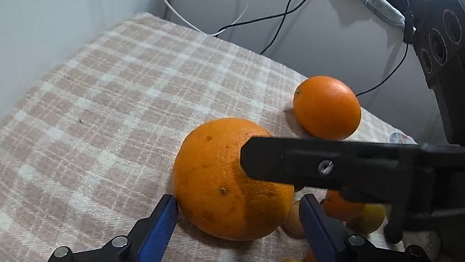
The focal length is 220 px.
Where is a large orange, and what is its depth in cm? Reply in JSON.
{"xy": [229, 205], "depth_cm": 9.8}
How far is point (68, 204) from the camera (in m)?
0.096
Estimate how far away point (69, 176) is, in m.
0.106
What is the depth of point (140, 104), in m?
0.167
